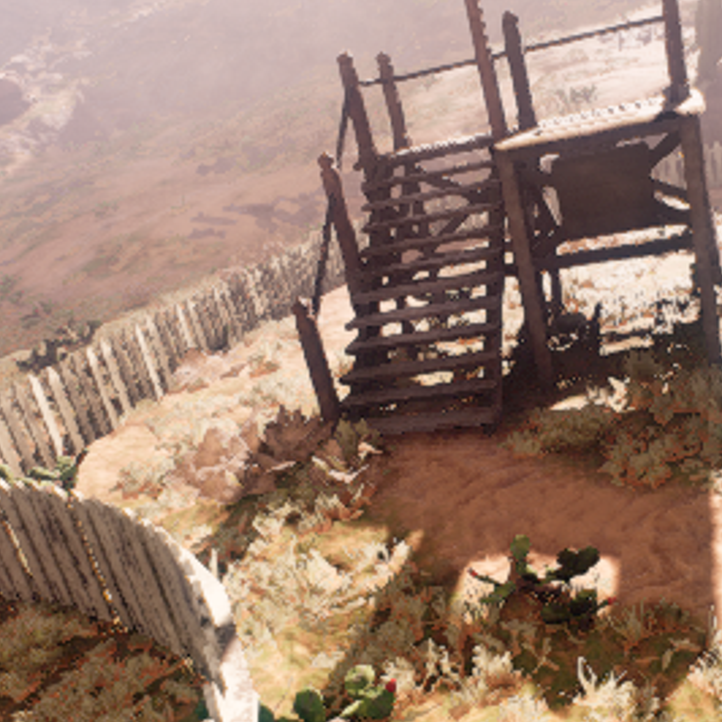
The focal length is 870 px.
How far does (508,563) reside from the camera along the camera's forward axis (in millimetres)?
5551

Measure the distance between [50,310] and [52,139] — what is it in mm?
26618

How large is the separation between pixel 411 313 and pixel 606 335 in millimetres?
2641

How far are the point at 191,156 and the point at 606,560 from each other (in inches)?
1356

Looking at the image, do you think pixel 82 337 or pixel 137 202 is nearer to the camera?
pixel 82 337

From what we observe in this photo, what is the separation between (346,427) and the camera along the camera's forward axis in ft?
24.6

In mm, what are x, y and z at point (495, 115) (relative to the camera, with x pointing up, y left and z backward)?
(2401, -1368, -8548)

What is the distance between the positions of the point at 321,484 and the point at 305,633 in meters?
1.90

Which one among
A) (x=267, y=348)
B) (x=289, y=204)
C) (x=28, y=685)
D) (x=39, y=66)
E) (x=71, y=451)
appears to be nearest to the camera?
(x=28, y=685)

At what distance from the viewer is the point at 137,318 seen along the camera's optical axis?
18591 mm

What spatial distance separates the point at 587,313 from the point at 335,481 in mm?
5094

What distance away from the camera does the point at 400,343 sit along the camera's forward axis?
335 inches

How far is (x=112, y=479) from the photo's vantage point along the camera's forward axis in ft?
31.3

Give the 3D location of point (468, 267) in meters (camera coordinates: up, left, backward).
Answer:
(1.73, -2.09, -16.18)

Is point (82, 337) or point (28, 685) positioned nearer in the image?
point (28, 685)

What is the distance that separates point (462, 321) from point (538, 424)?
4350 millimetres

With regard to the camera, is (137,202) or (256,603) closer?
(256,603)

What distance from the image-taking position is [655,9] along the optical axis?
30.5 metres

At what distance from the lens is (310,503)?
697 cm

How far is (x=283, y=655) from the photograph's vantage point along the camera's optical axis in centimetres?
525

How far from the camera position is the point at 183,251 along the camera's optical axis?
88.2ft

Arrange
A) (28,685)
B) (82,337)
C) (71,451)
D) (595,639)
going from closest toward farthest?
(595,639) → (28,685) → (71,451) → (82,337)

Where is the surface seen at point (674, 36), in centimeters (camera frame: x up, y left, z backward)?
(323, -315, -842)
